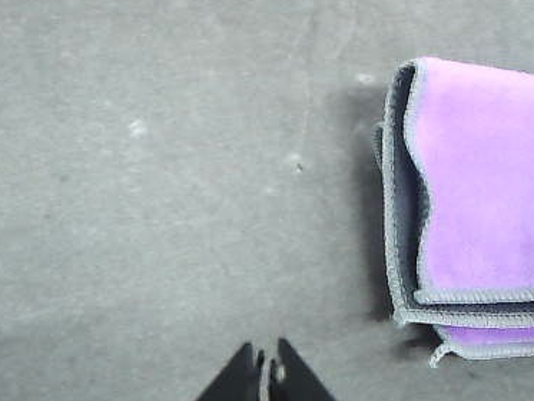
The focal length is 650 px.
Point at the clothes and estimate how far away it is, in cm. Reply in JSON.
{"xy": [517, 208], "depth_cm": 29.6}
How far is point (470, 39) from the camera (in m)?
0.377
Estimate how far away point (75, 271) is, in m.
0.276
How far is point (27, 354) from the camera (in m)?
0.258
